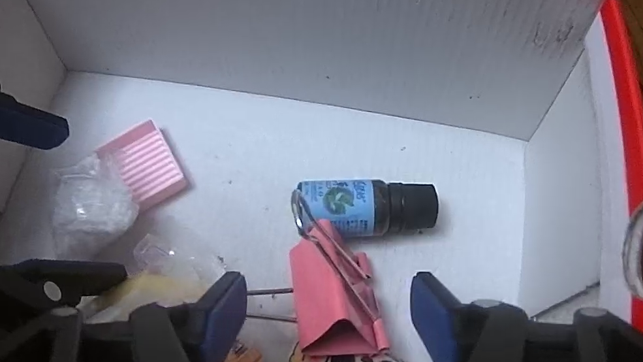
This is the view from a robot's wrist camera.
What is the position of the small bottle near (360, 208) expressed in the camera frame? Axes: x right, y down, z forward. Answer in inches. (0.5, 0.6, 7.9)
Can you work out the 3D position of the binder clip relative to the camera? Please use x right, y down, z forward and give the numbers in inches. (0.1, 2.0, 6.3)
